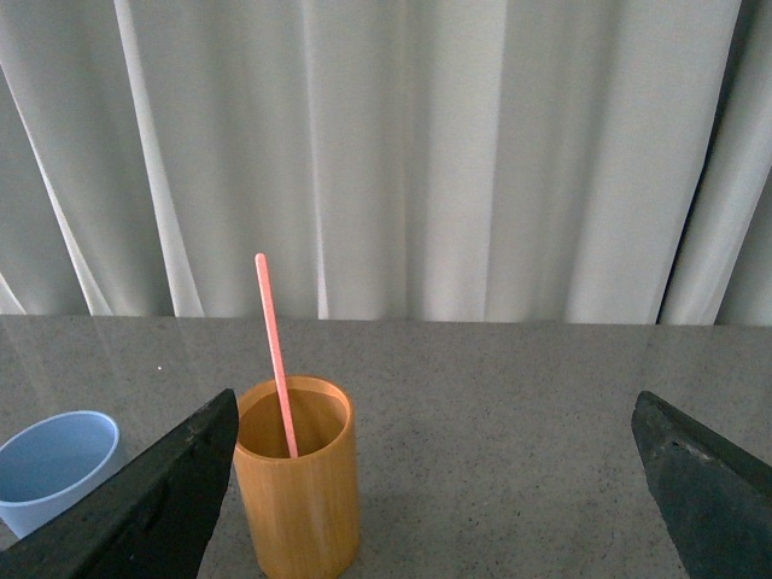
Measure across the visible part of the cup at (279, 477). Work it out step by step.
Physical span ≈ 7.5 cm
Edge pixels: (237, 480), (355, 474)
Span in pixels = √((355 − 237)² + (480 − 474)²) = 118 px
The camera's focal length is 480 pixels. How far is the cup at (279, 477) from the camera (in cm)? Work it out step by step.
Depth = focal length × physical span / span in pixels = 480 × 7.5 / 118 = 30.5 cm
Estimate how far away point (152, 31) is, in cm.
47.4
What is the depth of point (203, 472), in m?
0.083
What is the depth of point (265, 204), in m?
0.615
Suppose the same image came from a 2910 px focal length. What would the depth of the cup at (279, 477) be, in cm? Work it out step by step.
Depth = focal length × physical span / span in pixels = 2910 × 7.5 / 118 = 185.0 cm
